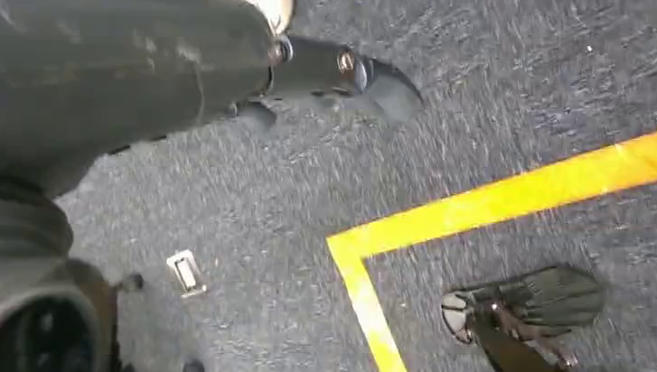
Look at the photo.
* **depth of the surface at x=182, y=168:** 36.8 inches
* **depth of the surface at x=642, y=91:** 20.1 inches
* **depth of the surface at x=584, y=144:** 21.6 inches
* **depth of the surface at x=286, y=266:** 33.1 inches
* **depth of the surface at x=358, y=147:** 28.3 inches
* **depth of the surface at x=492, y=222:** 24.7 inches
